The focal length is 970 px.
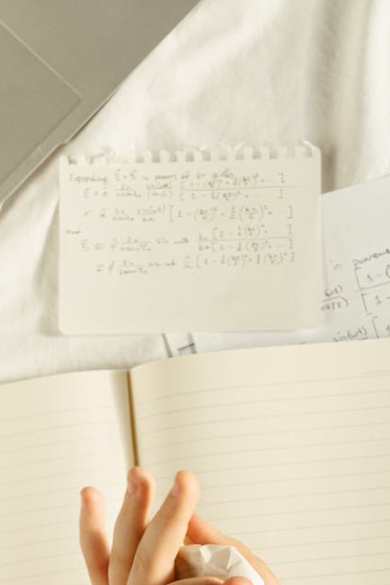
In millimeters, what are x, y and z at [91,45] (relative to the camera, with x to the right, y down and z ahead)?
(-68, -162, 652)

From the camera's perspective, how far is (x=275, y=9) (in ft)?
2.25

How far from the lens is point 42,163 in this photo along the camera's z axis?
67 cm

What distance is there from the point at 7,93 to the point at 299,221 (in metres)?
0.21

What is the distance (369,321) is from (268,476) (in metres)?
0.12

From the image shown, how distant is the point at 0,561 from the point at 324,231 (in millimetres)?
300

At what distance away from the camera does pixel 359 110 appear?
0.67 metres

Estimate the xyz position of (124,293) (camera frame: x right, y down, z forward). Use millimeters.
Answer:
(-47, 1, 647)

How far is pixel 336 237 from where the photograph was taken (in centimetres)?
65

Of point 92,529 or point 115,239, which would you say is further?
point 115,239

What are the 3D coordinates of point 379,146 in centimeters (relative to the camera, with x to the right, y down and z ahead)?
(12, -10, 66)

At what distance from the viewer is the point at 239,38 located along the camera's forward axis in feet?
2.23

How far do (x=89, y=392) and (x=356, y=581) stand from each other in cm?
20

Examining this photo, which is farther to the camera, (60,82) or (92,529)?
(60,82)

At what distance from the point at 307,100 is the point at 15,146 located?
201 millimetres

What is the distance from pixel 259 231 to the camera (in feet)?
2.14

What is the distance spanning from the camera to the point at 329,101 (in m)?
0.68

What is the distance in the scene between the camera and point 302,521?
0.60m

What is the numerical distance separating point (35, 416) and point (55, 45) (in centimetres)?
24

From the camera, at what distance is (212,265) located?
0.65m
